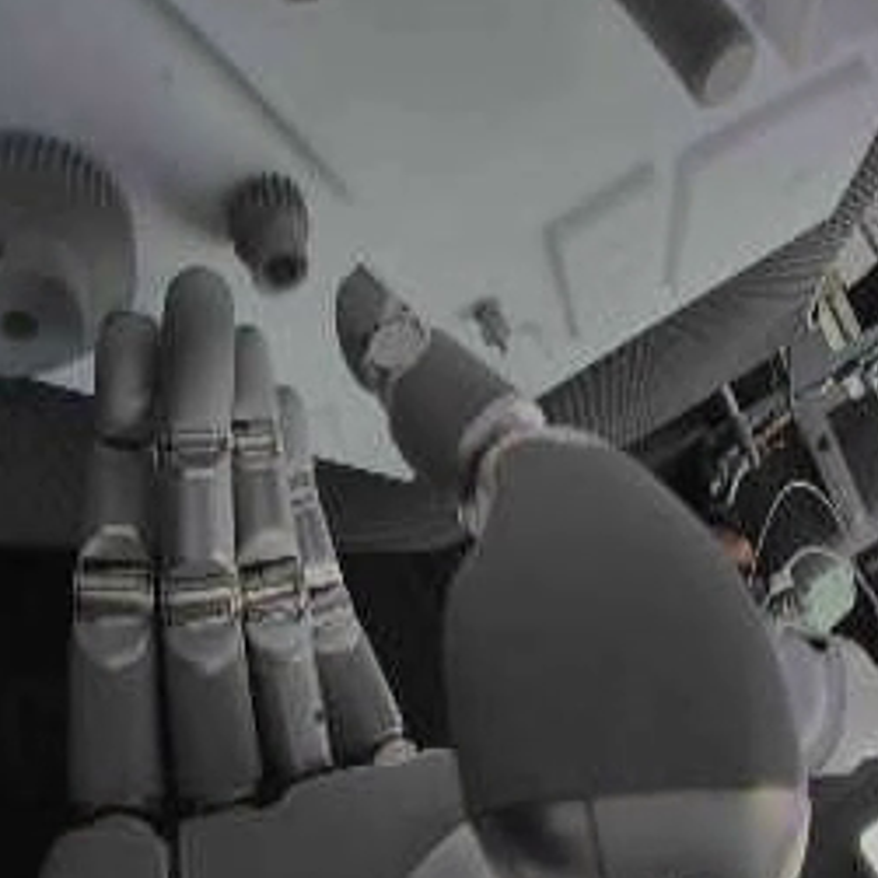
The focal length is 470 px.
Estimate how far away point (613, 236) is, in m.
0.19
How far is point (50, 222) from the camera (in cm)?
7.3
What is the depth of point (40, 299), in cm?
8.1
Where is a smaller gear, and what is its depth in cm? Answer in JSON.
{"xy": [271, 218], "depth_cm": 11.1}
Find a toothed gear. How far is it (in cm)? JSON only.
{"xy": [12, 267], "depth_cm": 7.1}
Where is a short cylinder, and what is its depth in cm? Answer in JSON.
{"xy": [673, 8], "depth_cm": 6.6}
